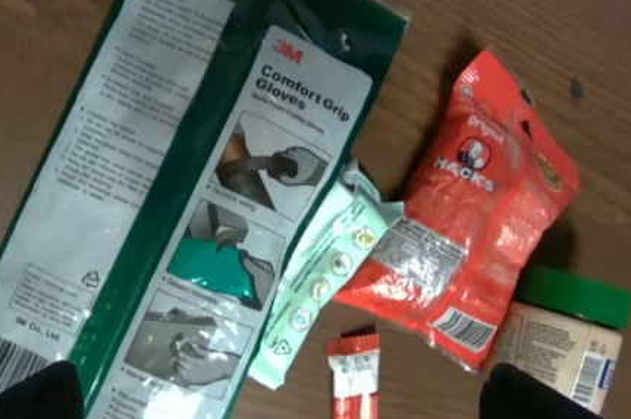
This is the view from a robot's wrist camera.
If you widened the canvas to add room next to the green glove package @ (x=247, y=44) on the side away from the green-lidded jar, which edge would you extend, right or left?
Left
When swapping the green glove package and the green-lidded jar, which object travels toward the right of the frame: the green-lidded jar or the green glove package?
The green glove package
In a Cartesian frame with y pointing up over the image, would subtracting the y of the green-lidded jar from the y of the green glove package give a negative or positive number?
Positive
